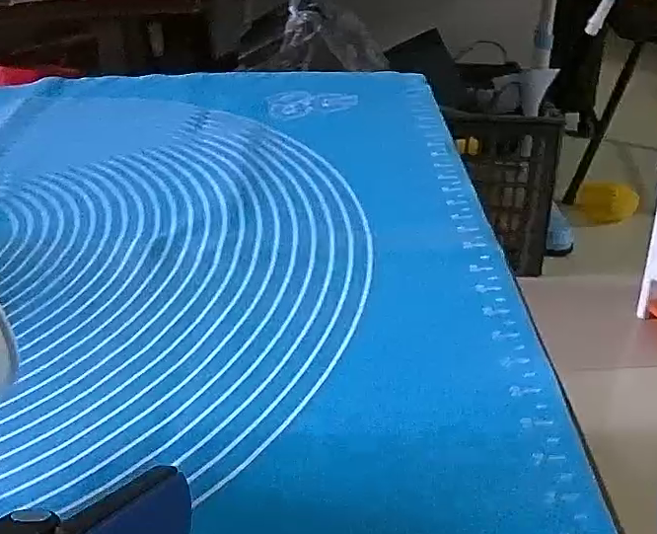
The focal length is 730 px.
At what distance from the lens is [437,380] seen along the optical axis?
275 mm

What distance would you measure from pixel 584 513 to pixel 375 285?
0.496ft

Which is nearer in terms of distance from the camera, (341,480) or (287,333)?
(341,480)

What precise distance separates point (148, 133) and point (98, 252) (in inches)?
6.75

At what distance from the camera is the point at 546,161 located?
1.11 m

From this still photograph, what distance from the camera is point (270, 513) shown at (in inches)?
8.58

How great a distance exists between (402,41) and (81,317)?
1.05 meters

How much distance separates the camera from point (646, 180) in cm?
147.6

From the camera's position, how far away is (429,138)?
0.50m

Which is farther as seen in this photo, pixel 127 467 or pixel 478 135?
pixel 478 135

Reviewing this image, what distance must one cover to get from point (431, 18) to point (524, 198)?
428 millimetres

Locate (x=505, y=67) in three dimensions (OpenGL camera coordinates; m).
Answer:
(0.312, 0.363, -1.273)

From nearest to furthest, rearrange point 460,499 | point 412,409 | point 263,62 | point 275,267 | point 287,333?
point 460,499
point 412,409
point 287,333
point 275,267
point 263,62

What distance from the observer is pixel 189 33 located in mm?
1234

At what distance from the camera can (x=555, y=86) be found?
4.409 feet

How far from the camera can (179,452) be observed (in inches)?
9.51

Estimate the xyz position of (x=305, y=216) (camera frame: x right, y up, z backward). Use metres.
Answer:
(-0.013, 0.027, -0.395)

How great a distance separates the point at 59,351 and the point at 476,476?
174 mm

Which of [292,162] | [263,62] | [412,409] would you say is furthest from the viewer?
[263,62]

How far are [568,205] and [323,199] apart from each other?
106.8 cm

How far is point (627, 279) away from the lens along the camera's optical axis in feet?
3.92

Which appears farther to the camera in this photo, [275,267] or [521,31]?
[521,31]

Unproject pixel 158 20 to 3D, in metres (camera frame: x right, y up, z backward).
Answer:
(-0.291, 0.408, -1.160)
